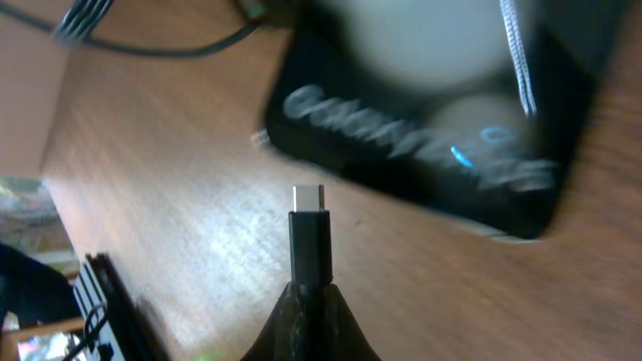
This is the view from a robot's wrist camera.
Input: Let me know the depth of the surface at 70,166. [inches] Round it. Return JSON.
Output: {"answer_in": 21}
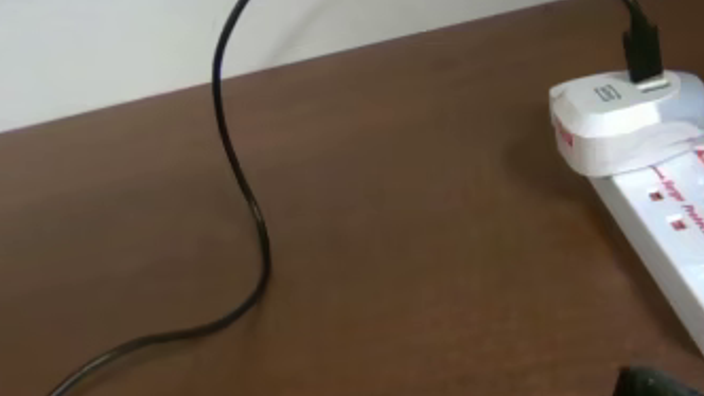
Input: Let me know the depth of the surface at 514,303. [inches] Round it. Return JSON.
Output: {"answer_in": 13}
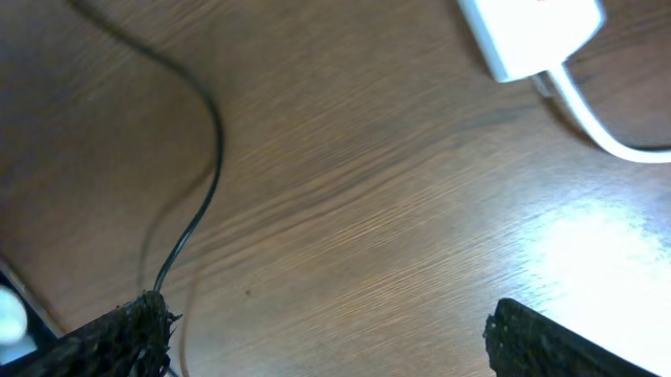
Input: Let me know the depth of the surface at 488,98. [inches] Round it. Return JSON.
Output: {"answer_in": 10}
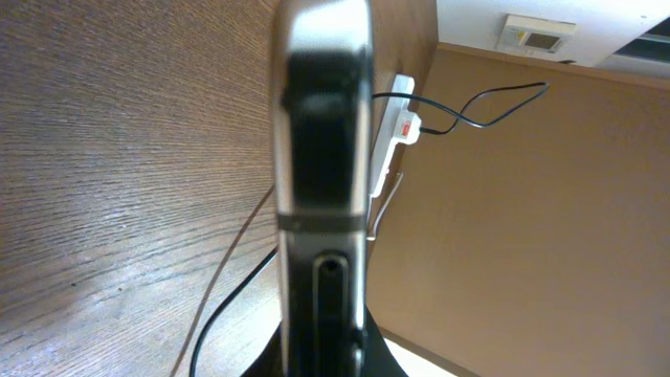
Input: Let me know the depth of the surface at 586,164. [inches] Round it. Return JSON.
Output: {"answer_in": 31}
